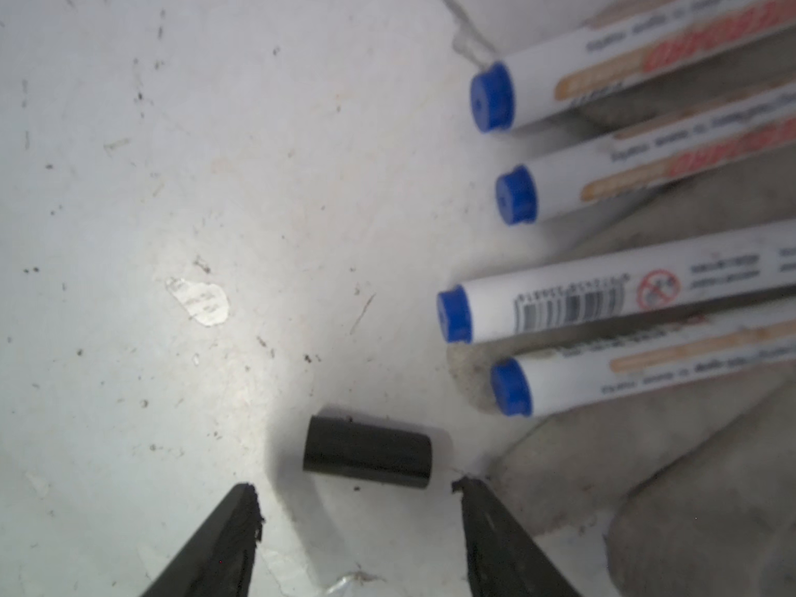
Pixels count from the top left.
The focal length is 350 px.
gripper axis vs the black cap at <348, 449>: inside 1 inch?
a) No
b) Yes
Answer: b)
